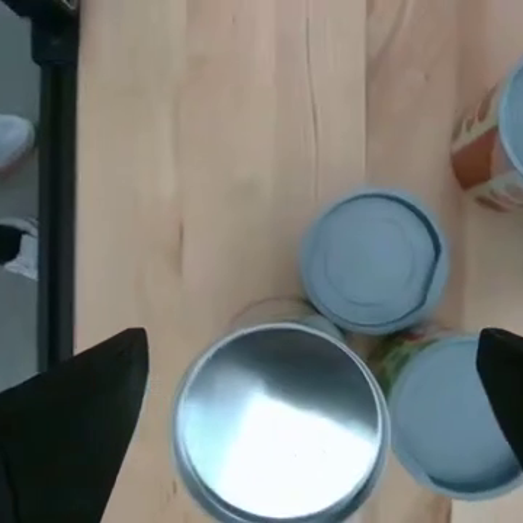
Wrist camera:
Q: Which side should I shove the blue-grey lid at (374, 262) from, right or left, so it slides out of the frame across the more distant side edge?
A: right
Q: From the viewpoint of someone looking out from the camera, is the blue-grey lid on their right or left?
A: right
